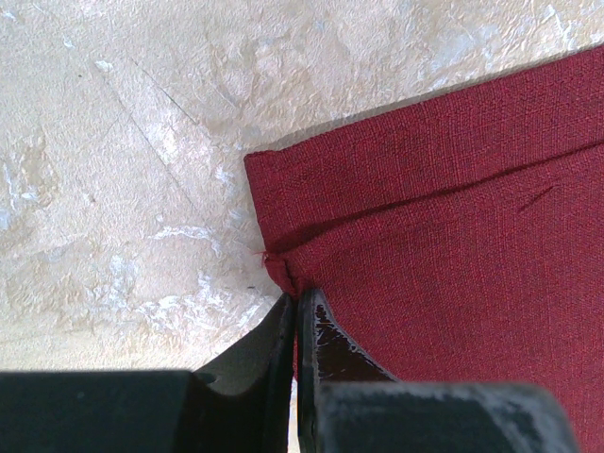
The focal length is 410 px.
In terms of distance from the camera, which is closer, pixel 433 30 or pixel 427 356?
pixel 433 30

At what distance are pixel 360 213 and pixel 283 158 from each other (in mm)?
32

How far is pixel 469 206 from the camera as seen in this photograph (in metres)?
0.138

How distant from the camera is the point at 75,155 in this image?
12.5 centimetres

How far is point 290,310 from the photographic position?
0.399ft

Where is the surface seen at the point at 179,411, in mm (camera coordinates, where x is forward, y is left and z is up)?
(34, 10, -15)

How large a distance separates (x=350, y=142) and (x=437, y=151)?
0.029 metres

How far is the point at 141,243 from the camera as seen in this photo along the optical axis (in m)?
0.139

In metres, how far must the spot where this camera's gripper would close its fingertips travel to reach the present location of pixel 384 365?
0.048

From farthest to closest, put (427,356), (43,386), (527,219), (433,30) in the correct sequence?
(427,356)
(527,219)
(433,30)
(43,386)

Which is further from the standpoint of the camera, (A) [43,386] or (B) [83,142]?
(B) [83,142]

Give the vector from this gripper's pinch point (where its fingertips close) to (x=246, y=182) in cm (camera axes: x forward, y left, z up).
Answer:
(-1.6, 1.8, 4.1)

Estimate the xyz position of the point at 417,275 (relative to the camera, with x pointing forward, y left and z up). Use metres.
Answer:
(0.148, -0.043, -0.018)

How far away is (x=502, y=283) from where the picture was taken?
6.00 inches

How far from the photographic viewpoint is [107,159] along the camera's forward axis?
126 mm

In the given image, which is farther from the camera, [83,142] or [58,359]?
[58,359]

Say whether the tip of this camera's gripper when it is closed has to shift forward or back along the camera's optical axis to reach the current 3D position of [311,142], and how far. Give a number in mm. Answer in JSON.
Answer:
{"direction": "back", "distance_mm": 21}

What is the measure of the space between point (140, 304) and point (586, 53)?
0.170 meters

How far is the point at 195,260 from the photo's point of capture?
143 millimetres

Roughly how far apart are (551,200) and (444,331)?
0.064 metres

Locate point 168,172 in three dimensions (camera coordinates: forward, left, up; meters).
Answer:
(0.129, 0.041, 0.017)

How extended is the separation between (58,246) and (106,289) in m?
0.021

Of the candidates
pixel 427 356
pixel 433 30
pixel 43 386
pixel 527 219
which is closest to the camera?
pixel 43 386

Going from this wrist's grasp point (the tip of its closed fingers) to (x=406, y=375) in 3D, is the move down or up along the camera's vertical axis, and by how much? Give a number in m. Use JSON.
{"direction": "down", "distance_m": 0.036}

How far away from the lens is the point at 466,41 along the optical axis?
0.387ft

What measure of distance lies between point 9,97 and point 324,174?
9.2 cm

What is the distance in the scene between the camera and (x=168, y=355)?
0.159 meters
